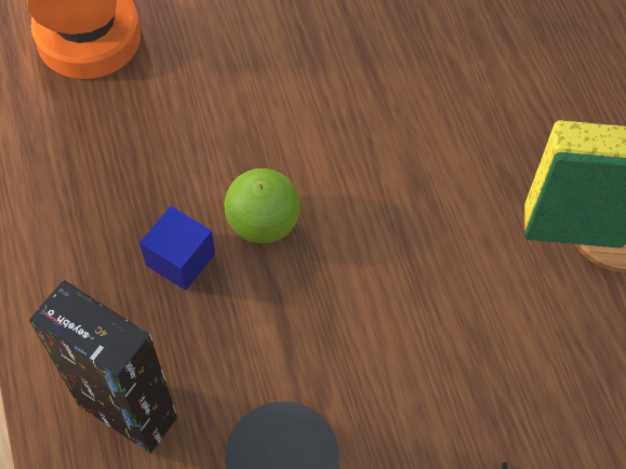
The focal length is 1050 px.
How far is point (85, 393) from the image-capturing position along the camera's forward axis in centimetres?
88.7

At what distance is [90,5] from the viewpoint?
3.403 ft

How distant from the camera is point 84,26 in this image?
41.83 inches

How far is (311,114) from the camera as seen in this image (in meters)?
1.11

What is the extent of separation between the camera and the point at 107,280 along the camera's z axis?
1016 mm

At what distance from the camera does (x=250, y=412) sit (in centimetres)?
95.1

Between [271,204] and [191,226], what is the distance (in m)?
0.08

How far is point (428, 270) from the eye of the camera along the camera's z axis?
1024 millimetres

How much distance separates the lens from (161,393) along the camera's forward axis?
0.88m

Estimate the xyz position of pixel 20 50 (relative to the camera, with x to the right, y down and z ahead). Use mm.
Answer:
(-317, -199, 1143)

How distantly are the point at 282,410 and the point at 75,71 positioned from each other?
0.43 m

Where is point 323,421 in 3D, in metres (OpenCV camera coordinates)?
(0.010, 0.169, 0.948)

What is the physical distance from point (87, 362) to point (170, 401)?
0.14 m

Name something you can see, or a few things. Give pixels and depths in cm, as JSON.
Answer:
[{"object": "coaster", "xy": [282, 456], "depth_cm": 93.2}, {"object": "block", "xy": [177, 248], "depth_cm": 97.9}, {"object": "box", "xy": [106, 364], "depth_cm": 76.6}, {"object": "sponge", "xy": [595, 183], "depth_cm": 67.2}]

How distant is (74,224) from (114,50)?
0.19m
